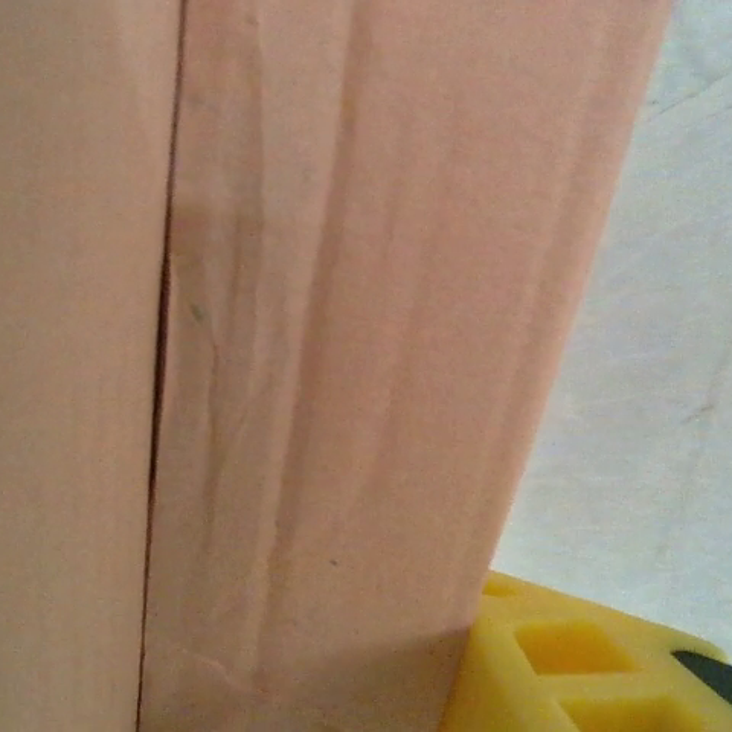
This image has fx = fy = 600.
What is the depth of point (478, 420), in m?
0.060
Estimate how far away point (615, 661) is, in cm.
6.2
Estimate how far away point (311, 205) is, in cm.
5.5
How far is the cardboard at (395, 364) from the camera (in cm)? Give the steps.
Real span ≈ 3.8 cm
Opposite edges: (168, 350), (552, 375)
Span in the image = sqrt((552 - 168)^2 + (375 - 350)^2) = 385 px
Depth = focal length * real span / span in the image = 600 * 3.8 / 385 = 5.9 cm
